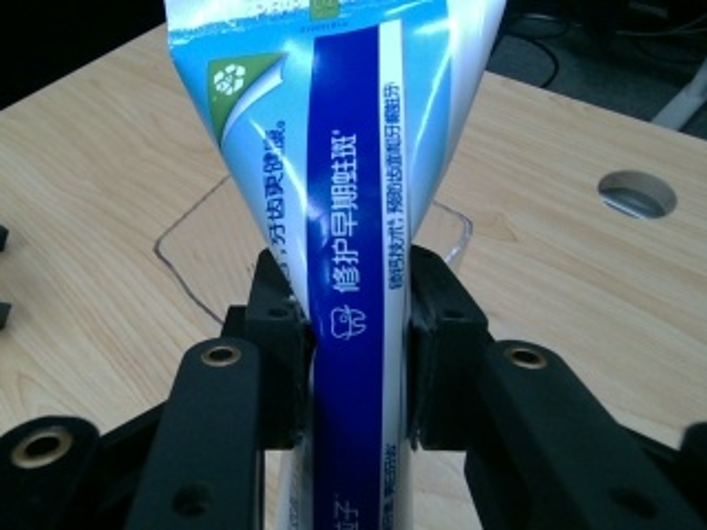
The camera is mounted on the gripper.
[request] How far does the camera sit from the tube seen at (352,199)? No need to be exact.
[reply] 0.08 metres.
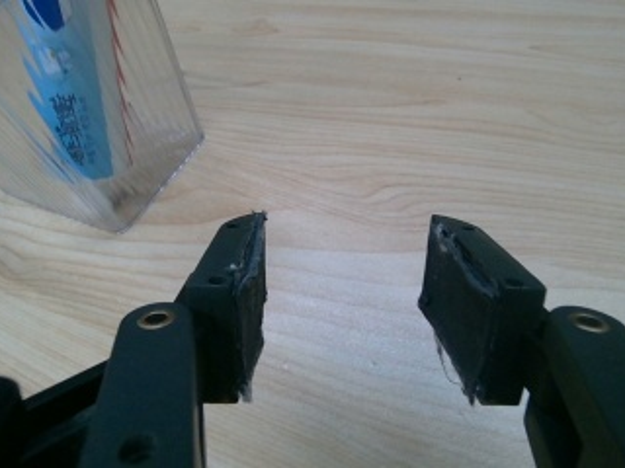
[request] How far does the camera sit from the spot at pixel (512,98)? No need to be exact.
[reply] 0.23 metres.
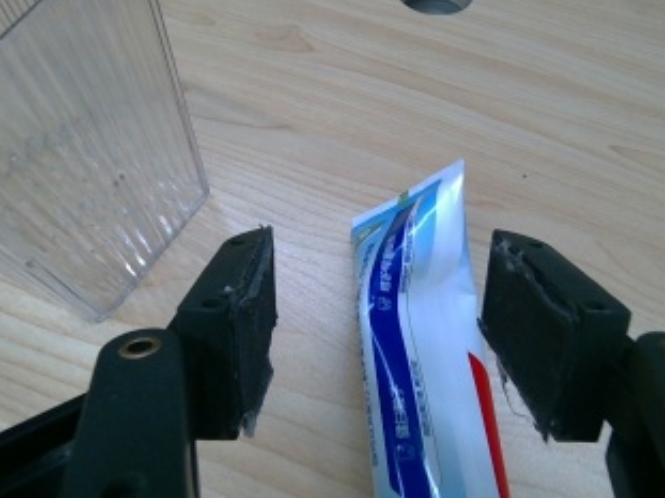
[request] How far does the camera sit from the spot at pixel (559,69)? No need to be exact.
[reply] 0.26 metres.
